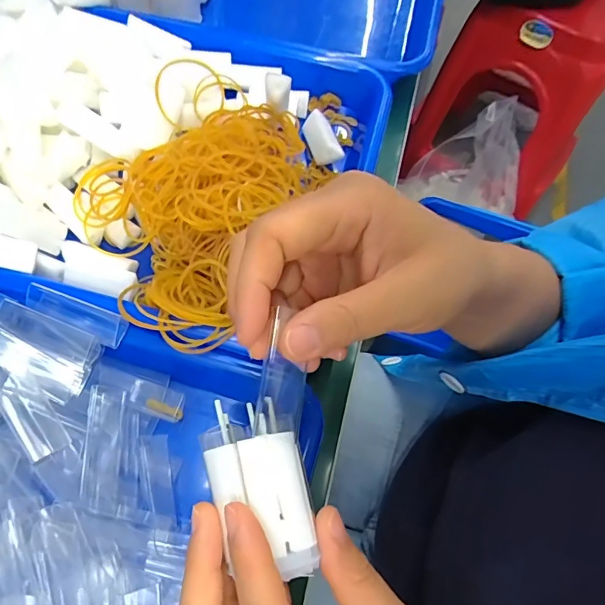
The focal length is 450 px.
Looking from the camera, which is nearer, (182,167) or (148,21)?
(182,167)

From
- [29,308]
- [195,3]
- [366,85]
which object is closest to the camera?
[29,308]

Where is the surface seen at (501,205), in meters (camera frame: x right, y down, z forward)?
(0.466, -0.213, 1.218)

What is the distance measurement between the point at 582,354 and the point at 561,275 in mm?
66

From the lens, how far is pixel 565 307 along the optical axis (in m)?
0.274

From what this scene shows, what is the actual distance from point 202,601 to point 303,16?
21.24 inches

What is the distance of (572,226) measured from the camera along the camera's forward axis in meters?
0.316

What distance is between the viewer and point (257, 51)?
37.9 cm

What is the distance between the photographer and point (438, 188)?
1.247 m

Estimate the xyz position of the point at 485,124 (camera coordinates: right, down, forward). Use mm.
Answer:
(308, -293, 905)

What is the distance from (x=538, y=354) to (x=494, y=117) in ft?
2.516

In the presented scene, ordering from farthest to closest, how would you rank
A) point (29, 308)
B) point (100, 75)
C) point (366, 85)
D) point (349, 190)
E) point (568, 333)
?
point (366, 85) → point (100, 75) → point (568, 333) → point (29, 308) → point (349, 190)

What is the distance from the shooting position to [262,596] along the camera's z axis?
13.4 cm

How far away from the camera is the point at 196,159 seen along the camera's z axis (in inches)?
11.42

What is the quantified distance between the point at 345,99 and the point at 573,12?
37.26 inches

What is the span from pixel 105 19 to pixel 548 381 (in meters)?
0.389

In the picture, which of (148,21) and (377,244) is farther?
(148,21)

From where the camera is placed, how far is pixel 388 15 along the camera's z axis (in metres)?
0.466

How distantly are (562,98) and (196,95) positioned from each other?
1041 mm

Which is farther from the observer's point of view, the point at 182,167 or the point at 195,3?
the point at 195,3

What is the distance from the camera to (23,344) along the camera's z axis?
0.241 metres

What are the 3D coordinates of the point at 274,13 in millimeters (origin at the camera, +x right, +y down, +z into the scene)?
(-35, -280, 514)

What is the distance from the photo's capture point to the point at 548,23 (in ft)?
3.484
